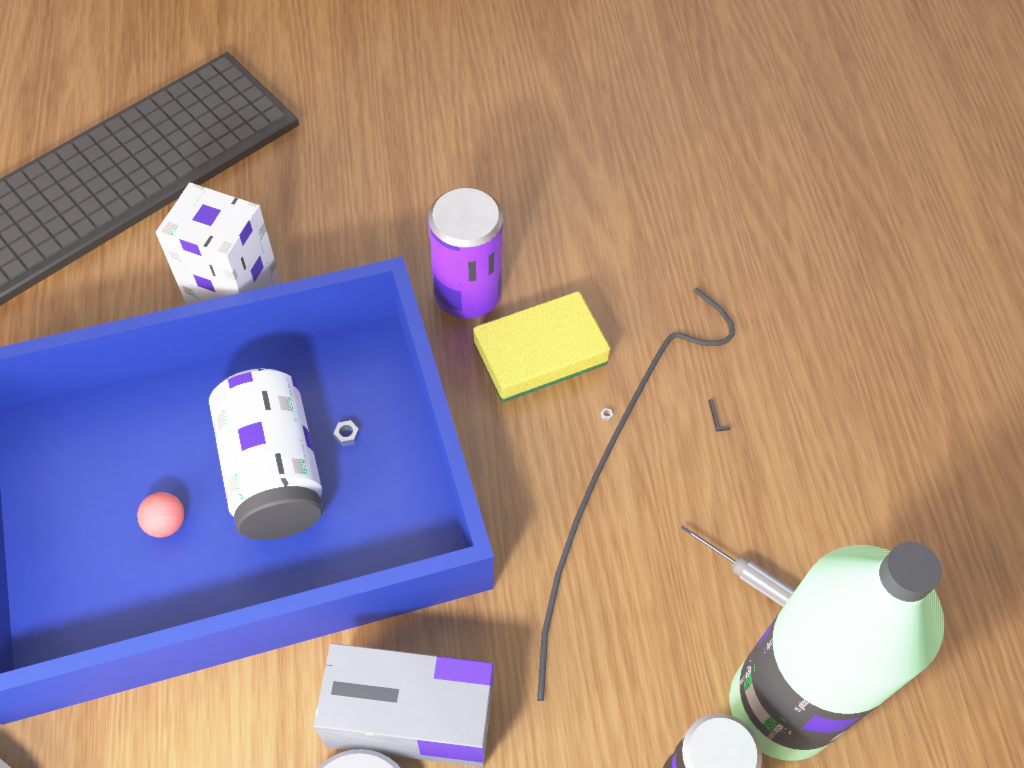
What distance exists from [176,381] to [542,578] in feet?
1.256

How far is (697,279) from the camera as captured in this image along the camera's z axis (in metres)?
1.089

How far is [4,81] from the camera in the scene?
3.944 feet

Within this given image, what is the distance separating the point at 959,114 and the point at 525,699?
0.793 metres

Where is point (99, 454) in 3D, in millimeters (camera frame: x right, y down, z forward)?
(-365, 62, 979)

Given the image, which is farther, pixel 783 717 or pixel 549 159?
pixel 549 159

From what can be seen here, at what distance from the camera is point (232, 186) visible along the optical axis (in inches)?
44.73

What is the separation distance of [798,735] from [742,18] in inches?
32.57

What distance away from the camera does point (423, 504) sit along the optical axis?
0.962m

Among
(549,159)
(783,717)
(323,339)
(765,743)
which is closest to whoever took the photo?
(783,717)

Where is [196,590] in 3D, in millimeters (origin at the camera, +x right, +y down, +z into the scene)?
(-262, 172, 919)

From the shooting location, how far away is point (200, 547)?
93.8 centimetres

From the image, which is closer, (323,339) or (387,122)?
(323,339)

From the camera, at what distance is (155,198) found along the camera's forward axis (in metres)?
1.109

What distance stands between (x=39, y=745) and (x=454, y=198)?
55.8cm

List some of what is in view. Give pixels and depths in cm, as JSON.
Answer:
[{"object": "box", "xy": [216, 245], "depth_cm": 95.3}, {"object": "can", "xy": [466, 252], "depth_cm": 96.4}]

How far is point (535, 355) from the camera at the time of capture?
3.308 ft

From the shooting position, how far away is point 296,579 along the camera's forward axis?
36.45 inches
